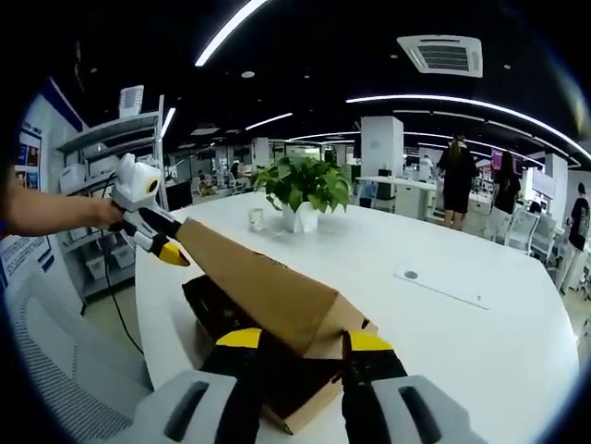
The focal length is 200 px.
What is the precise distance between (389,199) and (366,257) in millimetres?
4275

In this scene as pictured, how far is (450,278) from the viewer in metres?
0.425

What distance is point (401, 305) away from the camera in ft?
1.190

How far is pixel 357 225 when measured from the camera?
854 millimetres

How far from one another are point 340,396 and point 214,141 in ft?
23.545

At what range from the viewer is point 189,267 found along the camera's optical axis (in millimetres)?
527

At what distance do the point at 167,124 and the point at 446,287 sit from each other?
5436mm

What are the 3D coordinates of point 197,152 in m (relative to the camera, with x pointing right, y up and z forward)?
(-3.603, 2.938, 5.495)

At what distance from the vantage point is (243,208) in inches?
48.11

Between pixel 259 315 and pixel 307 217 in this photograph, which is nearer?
pixel 259 315

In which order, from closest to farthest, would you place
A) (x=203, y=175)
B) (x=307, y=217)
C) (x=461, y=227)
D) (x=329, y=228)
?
(x=307, y=217) → (x=329, y=228) → (x=461, y=227) → (x=203, y=175)

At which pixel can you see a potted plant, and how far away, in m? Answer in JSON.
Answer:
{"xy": [303, 190], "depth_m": 0.664}

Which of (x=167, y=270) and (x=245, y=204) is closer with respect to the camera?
(x=167, y=270)

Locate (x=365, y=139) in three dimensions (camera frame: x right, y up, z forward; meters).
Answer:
(1.856, 2.943, 5.066)

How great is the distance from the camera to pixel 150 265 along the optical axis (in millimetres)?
535

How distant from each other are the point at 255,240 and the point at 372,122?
5731mm

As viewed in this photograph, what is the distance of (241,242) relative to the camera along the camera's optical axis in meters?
0.699

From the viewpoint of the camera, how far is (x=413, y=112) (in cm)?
386.7
